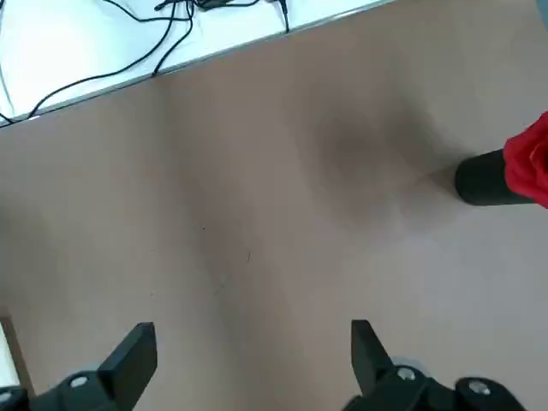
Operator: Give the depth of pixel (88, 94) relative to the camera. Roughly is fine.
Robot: About 25 in from the camera.
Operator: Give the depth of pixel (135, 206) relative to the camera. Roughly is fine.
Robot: About 24 in from the camera.
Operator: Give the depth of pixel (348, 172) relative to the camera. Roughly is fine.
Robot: About 25 in from the camera.
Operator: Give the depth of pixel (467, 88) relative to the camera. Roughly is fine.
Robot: About 25 in from the camera.
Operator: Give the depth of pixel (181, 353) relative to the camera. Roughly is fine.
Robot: About 24 in from the camera.
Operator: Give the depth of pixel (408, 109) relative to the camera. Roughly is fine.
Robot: About 25 in from the camera.
